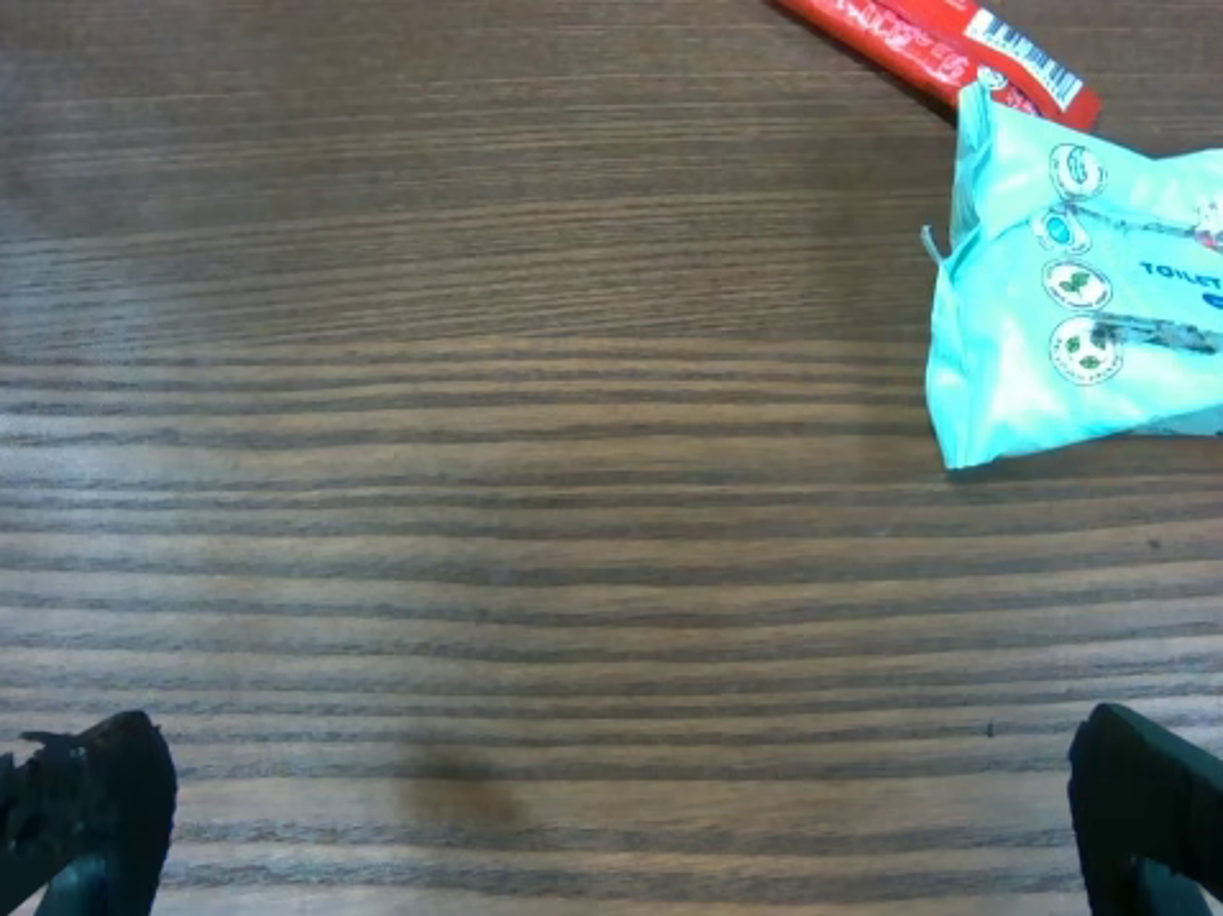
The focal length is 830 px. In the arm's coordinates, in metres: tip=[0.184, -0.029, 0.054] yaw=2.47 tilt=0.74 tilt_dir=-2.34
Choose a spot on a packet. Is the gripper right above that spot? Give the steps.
Packet: at (1206, 292)
Going straight down, the gripper lands at: (605, 733)
Gap right in the image ≈ 0.122 m
Gap up in the image ≈ 0.088 m
Image right, in the arm's axes = (cos(yaw), sin(yaw)) = (cos(2.47), sin(2.47)) = (-0.783, 0.622)
Image up, in the arm's axes = (-sin(yaw), cos(yaw)) = (-0.622, -0.783)
Move = gap right × image right + gap up × image up = 0.122 × (-0.783, 0.622) + 0.088 × (-0.622, -0.783) = (-0.150, 0.007) m
New position = tip + move = (0.184, -0.029) + (-0.150, 0.007) = (0.034, -0.022) m
Length of the move = √((-0.150)² + 0.007²) = 0.150 m
Lined up (within 0.02 m)? 0.150 ≥ 0.02, so no
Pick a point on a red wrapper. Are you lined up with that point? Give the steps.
Red wrapper: at (937, 39)
Going straight down, the gripper lands at: (605, 733)
Gap right in the image ≈ 0.079 m
Gap up in the image ≈ 0.165 m
Image right, in the arm's axes = (cos(yaw), sin(yaw)) = (cos(2.47), sin(2.47)) = (-0.783, 0.622)
Image up, in the arm's axes = (-sin(yaw), cos(yaw)) = (-0.622, -0.783)
Move = gap right × image right + gap up × image up = 0.079 × (-0.783, 0.622) + 0.165 × (-0.622, -0.783) = (-0.164, -0.080) m
New position = tip + move = (0.184, -0.029) + (-0.164, -0.080) = (0.020, -0.109) m
Length of the move = √((-0.164)² + (-0.080)²) = 0.182 m
Lined up (within 0.02 m)? 0.182 ≥ 0.02, so no
